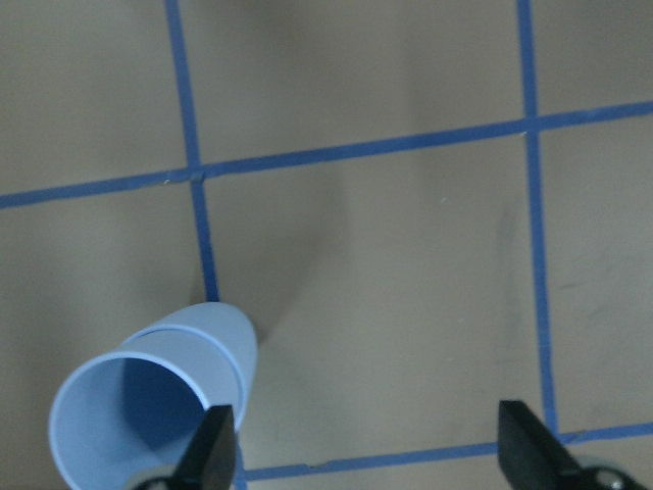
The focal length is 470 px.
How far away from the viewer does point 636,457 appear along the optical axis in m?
0.365

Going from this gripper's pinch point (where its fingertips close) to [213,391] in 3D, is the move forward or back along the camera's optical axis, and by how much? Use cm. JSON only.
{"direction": "forward", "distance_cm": 6.8}

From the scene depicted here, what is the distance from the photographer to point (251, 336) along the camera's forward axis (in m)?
0.338

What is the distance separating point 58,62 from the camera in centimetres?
33.9

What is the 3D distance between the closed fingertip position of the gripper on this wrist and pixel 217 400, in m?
0.096

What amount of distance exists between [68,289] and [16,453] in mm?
145

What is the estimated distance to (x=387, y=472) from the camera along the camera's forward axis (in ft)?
1.218

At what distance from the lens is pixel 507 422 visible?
0.455ft

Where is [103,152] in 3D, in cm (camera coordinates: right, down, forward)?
(-16.4, -6.7, 34.6)

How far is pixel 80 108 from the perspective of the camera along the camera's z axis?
0.343 m

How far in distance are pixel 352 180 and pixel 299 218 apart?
0.157 feet

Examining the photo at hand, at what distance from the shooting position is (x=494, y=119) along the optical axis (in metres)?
0.337

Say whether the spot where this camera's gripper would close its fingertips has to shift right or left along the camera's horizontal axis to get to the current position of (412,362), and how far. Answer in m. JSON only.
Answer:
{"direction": "right", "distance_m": 0.052}

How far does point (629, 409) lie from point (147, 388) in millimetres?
350

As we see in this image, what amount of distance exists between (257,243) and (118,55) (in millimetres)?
166

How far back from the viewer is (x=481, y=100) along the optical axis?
33.5cm

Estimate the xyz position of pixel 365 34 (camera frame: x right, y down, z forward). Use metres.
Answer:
(0.026, -0.147, 0.331)

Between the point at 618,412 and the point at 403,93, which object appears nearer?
the point at 403,93

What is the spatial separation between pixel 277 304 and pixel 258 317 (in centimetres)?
1.7

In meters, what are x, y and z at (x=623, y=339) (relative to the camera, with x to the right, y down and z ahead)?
(0.221, 0.071, 0.354)

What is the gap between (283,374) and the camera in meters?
0.363

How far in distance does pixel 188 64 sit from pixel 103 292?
0.590 feet

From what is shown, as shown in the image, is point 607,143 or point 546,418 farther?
point 546,418

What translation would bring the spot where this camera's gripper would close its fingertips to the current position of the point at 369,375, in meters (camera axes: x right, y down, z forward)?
(0.020, 0.042, 0.202)
